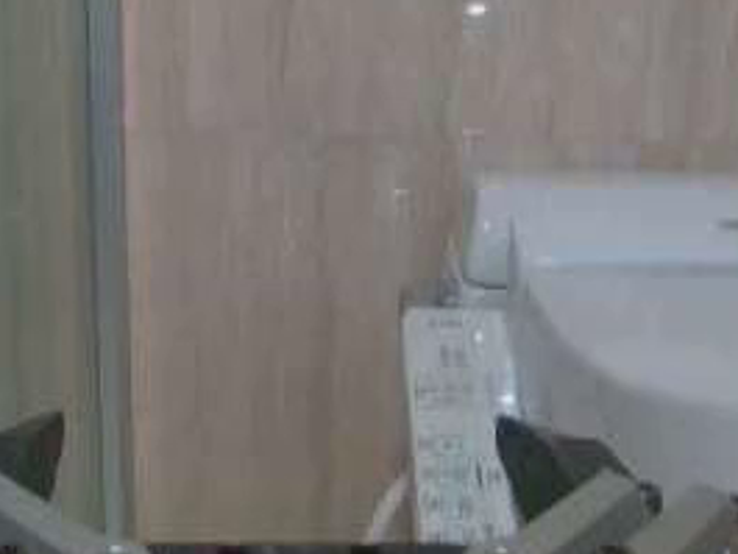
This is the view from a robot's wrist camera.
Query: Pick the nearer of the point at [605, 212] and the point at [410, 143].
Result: the point at [605, 212]
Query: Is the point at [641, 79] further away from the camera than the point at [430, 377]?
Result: yes
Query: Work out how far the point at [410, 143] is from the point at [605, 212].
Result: roughly 10.8 inches
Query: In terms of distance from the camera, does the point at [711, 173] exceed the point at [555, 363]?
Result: yes
